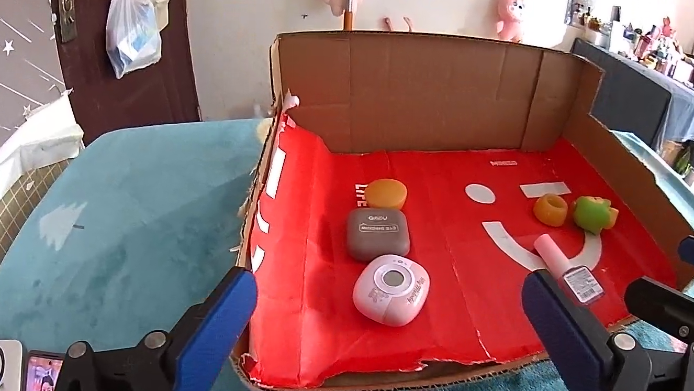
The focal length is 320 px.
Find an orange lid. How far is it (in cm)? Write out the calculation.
Location: (387, 193)
Edge pixels: (365, 191), (406, 195)
Size in the image = √((406 - 365)² + (195 - 191)²) = 41 px
Actual size ≈ 3.7 cm
Depth = focal length × actual size / size in the image = 320 × 3.7 / 41 = 28.9 cm
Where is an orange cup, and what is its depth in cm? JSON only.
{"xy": [550, 209], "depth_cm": 28.7}
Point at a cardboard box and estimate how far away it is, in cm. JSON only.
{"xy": [443, 91], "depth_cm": 33.4}
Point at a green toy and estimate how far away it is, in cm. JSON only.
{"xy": [592, 213], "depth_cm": 26.9}
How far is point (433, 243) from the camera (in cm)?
26.4
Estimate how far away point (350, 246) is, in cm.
23.9
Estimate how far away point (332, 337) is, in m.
0.188
